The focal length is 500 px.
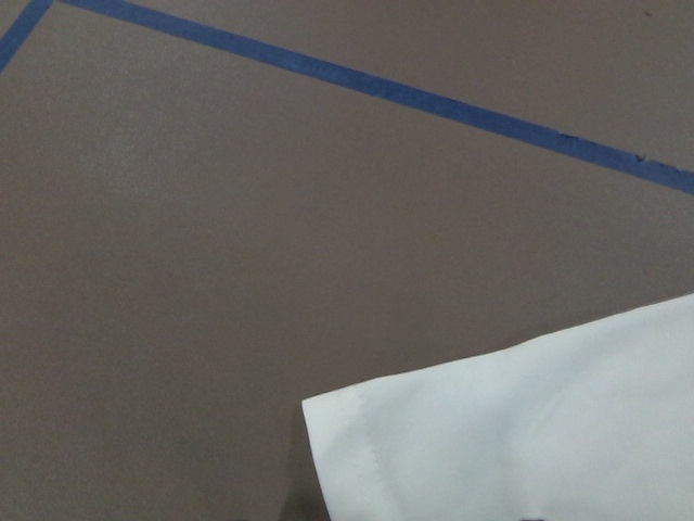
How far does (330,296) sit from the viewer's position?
178mm

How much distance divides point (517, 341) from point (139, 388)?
12.8cm

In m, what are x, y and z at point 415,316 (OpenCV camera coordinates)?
(0.024, 0.018, 0.176)

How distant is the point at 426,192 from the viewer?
0.19 meters

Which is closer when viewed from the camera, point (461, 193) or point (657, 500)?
point (657, 500)

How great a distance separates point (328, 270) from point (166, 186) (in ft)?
0.23

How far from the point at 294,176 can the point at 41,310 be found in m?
0.10

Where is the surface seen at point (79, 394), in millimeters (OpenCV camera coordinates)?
(-89, 43, 167)

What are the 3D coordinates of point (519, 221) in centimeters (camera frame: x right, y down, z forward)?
(6.4, -1.5, 18.8)

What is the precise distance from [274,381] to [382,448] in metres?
0.04

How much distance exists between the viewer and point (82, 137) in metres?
0.20

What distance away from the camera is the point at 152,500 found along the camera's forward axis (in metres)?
0.16

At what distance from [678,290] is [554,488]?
8.4cm

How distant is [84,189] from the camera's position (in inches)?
7.57

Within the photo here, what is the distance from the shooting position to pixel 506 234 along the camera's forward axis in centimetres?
18.6

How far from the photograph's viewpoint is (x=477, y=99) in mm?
207

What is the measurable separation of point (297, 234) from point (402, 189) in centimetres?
4.4

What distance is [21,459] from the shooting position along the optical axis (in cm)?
16.0

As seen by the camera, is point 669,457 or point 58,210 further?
point 58,210

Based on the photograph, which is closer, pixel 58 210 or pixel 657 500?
pixel 657 500

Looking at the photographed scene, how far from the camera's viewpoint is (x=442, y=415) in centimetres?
16.4
